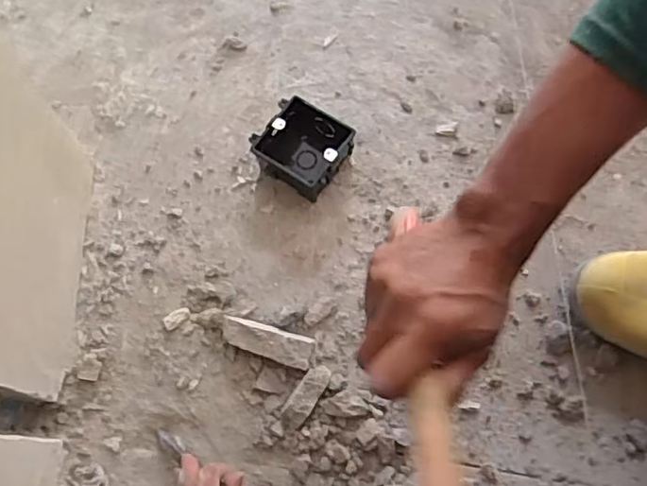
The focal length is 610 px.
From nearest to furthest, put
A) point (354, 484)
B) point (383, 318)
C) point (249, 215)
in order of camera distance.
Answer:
1. point (383, 318)
2. point (354, 484)
3. point (249, 215)

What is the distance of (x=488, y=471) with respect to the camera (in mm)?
537

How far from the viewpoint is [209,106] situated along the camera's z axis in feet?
2.180

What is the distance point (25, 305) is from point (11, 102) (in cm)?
16.3

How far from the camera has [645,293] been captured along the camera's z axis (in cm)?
54.4

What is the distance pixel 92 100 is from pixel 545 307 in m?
0.528

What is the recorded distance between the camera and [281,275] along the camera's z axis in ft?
1.970

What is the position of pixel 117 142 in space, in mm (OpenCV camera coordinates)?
(-222, -108, 658)

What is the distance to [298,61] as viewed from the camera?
68.9 centimetres

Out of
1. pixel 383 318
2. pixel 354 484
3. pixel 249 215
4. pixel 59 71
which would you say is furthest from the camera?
pixel 59 71

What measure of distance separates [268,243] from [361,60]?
24.1 centimetres

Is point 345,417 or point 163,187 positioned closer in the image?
point 345,417

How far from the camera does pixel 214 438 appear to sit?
55.9 centimetres

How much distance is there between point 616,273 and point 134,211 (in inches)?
18.52

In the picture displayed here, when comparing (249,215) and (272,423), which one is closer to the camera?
(272,423)

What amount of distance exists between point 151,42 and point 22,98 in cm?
26.5

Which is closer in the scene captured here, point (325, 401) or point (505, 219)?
point (505, 219)

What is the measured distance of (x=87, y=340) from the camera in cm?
58.0

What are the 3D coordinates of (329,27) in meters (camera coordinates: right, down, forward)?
(0.007, -0.250, 0.710)

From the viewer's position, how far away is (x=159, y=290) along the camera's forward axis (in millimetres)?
600

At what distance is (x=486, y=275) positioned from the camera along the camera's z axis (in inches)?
14.48

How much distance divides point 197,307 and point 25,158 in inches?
7.93

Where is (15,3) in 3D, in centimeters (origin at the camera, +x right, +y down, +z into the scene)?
(-37.2, -28.9, 73.8)
